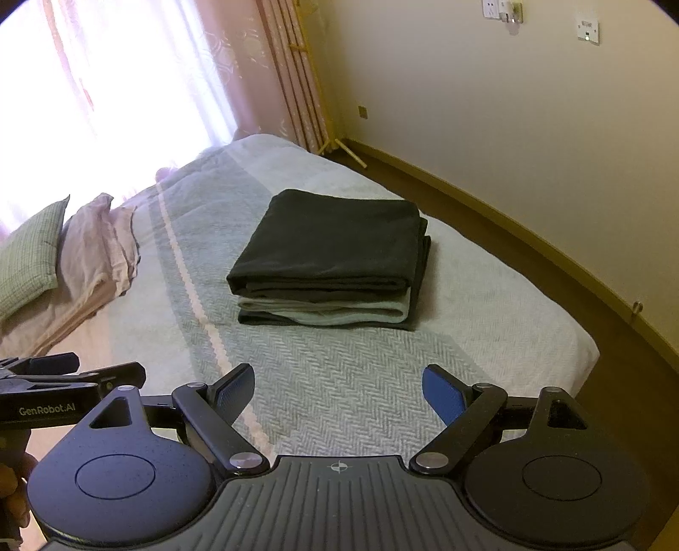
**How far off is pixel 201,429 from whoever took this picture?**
7.0 centimetres

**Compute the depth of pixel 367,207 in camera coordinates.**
57.3 centimetres

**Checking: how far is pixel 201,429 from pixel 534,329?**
52.7 centimetres

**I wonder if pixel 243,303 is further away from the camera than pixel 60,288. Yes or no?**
No

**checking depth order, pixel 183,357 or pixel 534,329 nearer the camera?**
Pixel 534,329

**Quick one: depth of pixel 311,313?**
52.8 centimetres

